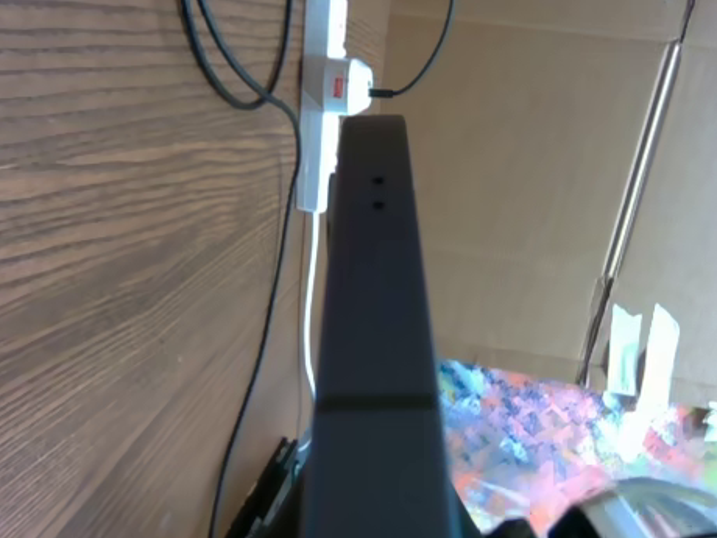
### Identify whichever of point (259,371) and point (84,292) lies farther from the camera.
point (259,371)

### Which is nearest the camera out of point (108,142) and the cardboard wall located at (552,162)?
Point (108,142), I think.

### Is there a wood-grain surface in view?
Yes, there is a wood-grain surface on the left.

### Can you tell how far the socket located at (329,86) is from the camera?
The socket located at (329,86) sits about 45.9cm away.

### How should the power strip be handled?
Keep it dry; don't yank cables.

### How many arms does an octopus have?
Eight arms

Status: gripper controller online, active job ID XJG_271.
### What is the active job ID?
The active job ID is XJG_271.

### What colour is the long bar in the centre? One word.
Black

